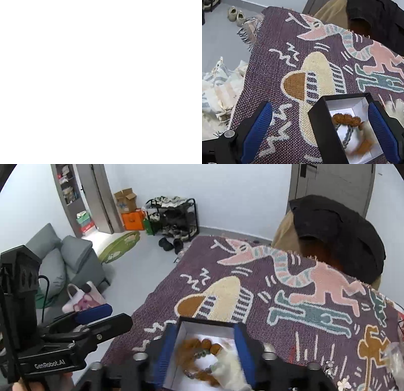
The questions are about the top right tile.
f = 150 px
Q1. Is point (338, 111) nearer the camera than point (270, 132), or is it the reverse?
A1. Point (270, 132)

Q2. What's the depth to point (317, 7)?
A2. 1606 mm

Q3. Please tell me the depth of point (223, 38) as seen from the camera.
A3. 1230 mm

Q4. Camera-to-point (327, 8) range?
A4. 649 mm

Q5. camera distance: point (215, 62) less than point (347, 106)? Yes or no?
A5. No

